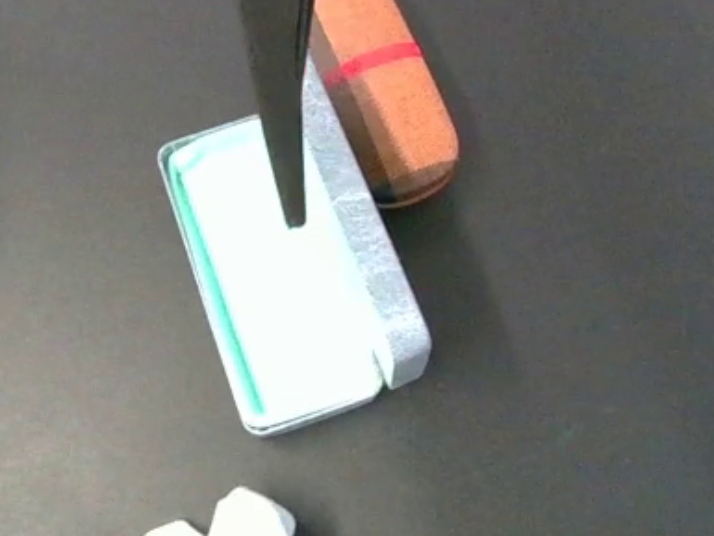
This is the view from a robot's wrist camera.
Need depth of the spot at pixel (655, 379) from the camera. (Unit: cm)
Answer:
39.0 centimetres
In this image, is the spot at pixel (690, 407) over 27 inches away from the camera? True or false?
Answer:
false
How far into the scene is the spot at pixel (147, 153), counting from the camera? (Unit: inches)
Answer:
16.9 inches
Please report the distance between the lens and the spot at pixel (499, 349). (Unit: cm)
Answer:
39.3 centimetres
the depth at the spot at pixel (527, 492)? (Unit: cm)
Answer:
37.0 centimetres
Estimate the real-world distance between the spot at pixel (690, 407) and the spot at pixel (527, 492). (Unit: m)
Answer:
0.085 metres
